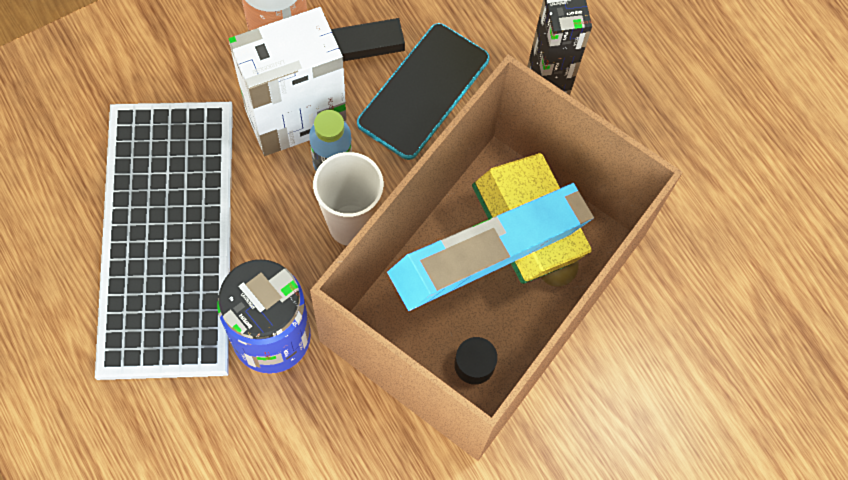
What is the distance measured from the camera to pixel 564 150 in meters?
1.199

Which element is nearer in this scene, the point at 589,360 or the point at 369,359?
the point at 369,359

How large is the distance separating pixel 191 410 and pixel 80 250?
210 mm

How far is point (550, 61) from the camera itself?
3.820 ft

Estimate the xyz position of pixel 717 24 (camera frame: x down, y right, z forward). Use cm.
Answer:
(-24.6, 33.5, 134.3)

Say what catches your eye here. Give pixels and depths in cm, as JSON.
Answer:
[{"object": "keyboard", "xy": [165, 241], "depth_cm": 121.6}, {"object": "cup", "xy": [348, 193], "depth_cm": 122.3}]

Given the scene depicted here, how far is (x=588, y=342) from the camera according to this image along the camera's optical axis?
3.964 feet

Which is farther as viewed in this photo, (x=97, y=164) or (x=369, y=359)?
(x=97, y=164)

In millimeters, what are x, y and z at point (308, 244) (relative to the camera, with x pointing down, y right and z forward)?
(5, -121, 1235)

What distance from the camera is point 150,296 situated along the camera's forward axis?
1.192 meters

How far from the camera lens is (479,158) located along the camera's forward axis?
1272 mm

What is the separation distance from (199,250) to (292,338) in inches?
6.78

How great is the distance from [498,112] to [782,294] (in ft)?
1.158

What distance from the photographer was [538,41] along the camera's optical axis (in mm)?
1184

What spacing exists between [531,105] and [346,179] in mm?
201

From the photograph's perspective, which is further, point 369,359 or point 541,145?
point 541,145

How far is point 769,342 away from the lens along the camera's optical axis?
1.214 metres

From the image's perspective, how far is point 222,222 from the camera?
1.225 m
